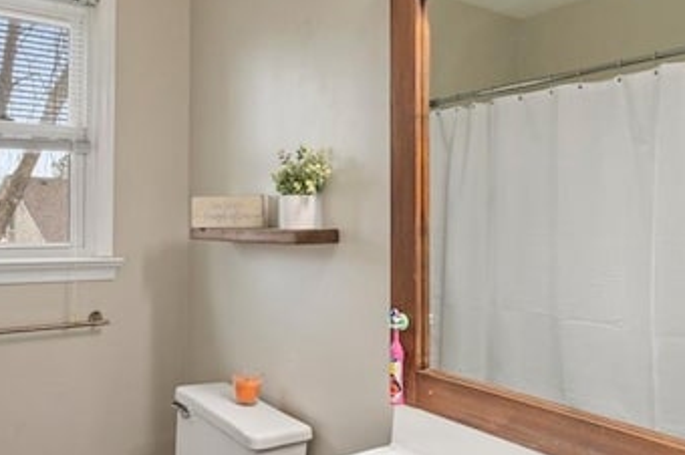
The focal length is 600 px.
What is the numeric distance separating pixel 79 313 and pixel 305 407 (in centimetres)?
90

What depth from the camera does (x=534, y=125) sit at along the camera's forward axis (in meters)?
1.14

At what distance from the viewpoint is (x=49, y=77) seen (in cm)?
197

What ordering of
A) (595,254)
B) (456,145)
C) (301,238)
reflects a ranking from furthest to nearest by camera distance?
1. (301,238)
2. (456,145)
3. (595,254)

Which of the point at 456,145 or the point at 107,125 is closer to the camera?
the point at 456,145

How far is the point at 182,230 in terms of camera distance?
88.2 inches

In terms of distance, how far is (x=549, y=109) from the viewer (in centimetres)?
111

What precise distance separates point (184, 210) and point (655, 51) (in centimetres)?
169

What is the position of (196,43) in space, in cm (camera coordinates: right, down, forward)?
(-56, -70, 219)

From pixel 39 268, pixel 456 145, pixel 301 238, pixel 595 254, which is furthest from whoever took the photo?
pixel 39 268

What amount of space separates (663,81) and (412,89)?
0.49 metres

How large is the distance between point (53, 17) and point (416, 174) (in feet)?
4.86

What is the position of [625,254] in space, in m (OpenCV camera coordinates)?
(0.44, 0.04, 1.01)

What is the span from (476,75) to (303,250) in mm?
682

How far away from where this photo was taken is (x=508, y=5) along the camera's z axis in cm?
116

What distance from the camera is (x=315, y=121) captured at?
1.62 m

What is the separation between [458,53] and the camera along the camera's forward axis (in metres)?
1.27

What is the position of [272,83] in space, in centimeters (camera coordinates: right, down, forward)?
(-22, -44, 178)

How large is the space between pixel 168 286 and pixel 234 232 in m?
0.69

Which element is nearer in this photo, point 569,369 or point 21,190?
point 569,369

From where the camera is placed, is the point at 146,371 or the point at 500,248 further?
the point at 146,371

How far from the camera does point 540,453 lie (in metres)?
1.08

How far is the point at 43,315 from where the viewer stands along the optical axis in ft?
6.27
